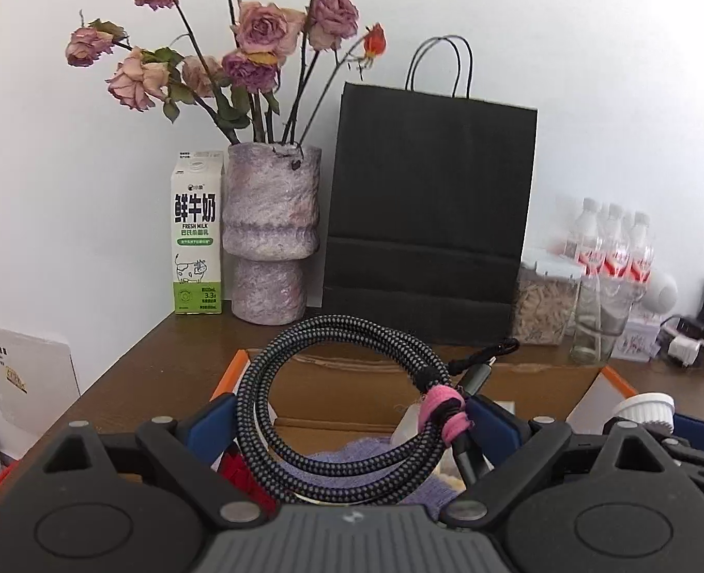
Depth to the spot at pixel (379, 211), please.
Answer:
47.6 cm
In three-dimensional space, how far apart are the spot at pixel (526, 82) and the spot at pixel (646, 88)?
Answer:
27.2 cm
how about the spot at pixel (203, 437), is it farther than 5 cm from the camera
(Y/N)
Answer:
Y
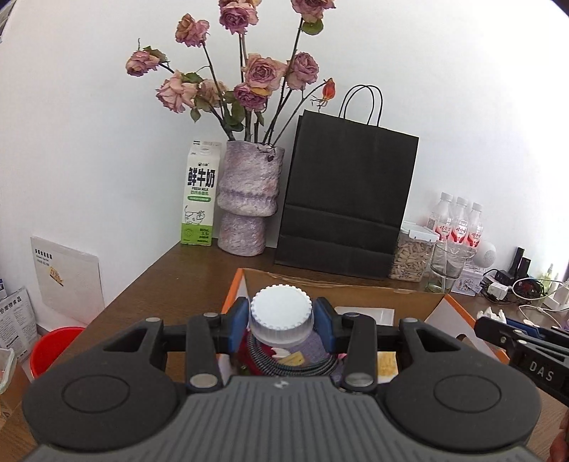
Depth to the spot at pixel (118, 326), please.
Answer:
28.2 cm
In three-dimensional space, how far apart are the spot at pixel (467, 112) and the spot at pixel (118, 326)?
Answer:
91.1 cm
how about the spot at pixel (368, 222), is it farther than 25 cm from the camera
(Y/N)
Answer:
Y
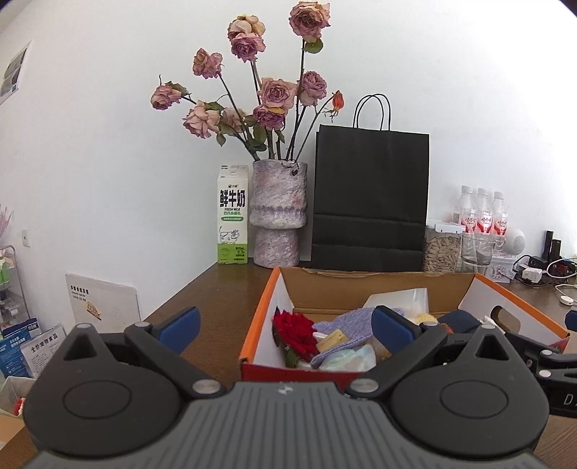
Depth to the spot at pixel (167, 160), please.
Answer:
71.3 cm
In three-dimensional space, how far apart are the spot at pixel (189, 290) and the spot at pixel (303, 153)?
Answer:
42.2 cm
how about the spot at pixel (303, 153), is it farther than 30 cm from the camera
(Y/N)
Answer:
Y
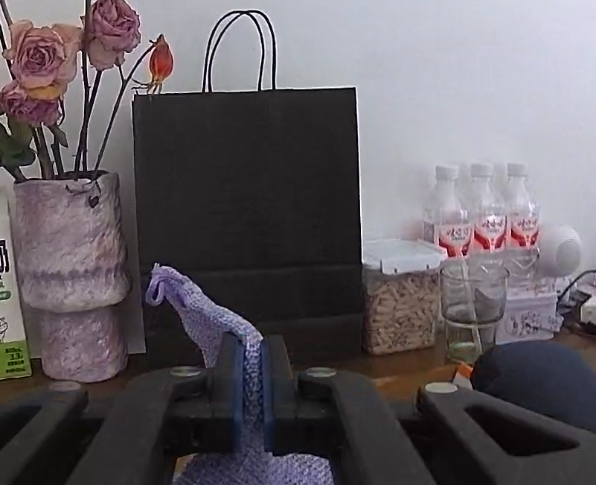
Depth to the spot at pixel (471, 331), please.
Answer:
66.2 cm
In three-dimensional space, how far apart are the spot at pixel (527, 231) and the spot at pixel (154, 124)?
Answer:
54.1 cm
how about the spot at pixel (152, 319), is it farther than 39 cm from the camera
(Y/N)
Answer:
Y
